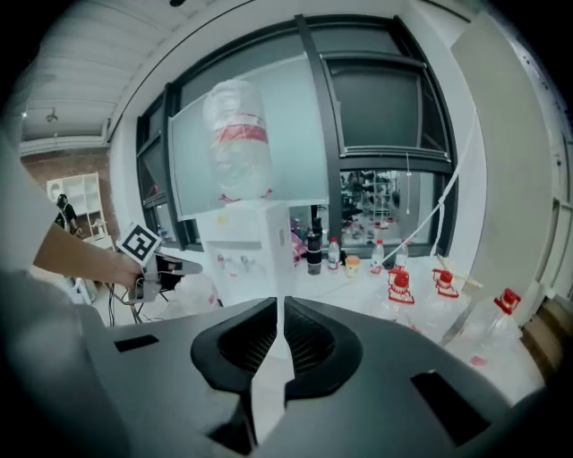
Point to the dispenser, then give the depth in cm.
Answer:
(247,260), 48.7 cm
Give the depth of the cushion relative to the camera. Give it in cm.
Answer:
This photo doesn't show any cushion.
